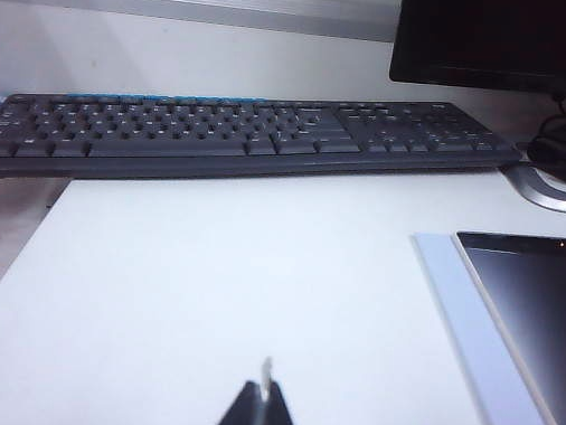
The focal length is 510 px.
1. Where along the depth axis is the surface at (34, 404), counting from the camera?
219 millimeters.
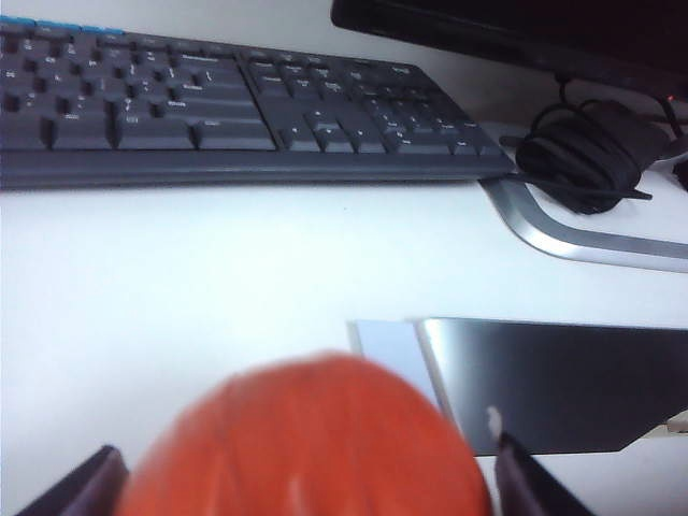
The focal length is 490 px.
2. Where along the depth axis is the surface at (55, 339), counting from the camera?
158 millimeters.
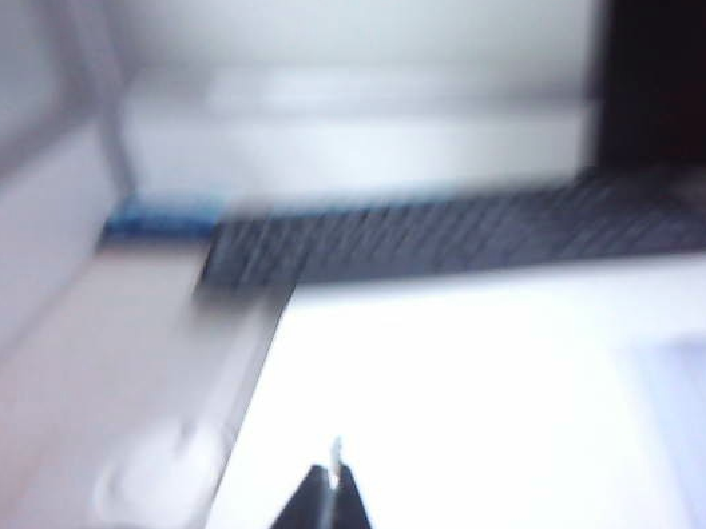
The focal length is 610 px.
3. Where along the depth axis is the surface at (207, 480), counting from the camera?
393 millimeters.
